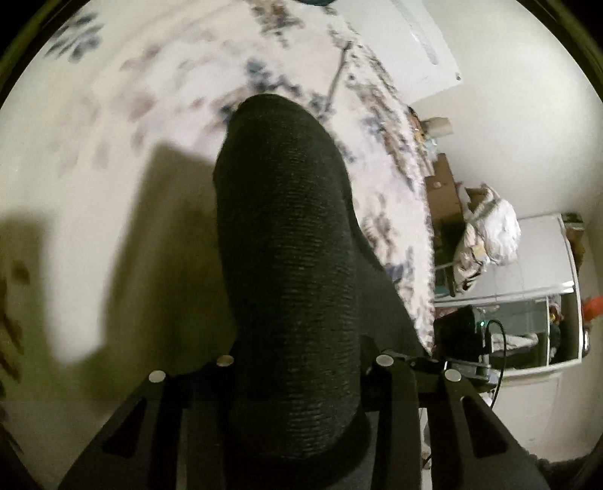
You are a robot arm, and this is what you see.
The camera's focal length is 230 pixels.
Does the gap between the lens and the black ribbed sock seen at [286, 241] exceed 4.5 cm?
Yes.
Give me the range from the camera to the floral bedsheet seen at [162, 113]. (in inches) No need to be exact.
4 in.
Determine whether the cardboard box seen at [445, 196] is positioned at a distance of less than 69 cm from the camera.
No.
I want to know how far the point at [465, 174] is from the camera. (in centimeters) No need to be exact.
143 cm.
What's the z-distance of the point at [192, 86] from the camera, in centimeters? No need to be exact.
13 cm.
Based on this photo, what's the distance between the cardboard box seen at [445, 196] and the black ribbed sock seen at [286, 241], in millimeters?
1605 mm.
